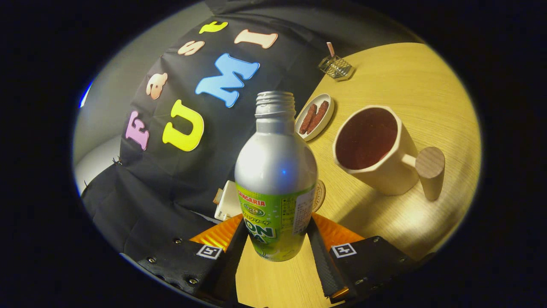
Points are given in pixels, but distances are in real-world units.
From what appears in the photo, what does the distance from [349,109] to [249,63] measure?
0.631 meters

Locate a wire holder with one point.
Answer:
[336,66]

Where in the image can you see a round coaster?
(319, 195)

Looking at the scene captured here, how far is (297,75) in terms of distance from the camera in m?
0.633

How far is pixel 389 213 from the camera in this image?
4.88 inches

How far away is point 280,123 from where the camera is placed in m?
0.085

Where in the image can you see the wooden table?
[411,85]

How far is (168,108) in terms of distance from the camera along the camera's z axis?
24.26 inches

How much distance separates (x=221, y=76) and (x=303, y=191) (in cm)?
81.8

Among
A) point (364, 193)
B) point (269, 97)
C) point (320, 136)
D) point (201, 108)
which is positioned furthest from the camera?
point (201, 108)

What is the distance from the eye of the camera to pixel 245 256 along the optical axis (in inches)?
15.56

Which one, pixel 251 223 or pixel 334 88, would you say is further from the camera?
pixel 334 88

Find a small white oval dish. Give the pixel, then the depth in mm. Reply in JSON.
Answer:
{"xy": [315, 116], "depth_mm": 432}

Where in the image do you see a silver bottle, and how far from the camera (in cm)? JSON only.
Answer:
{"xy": [275, 171], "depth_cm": 8.0}

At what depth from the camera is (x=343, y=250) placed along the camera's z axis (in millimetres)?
62

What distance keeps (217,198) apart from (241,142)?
1.192 ft

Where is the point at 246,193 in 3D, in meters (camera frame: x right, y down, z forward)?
(-0.020, 0.025, 0.088)

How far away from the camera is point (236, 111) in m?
0.676

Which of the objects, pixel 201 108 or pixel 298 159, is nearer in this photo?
pixel 298 159

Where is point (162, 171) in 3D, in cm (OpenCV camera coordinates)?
(-78.6, 9.0, 71.0)

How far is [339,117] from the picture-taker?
1.121 ft

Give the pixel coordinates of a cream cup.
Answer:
(371, 147)

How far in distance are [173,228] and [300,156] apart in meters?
0.968
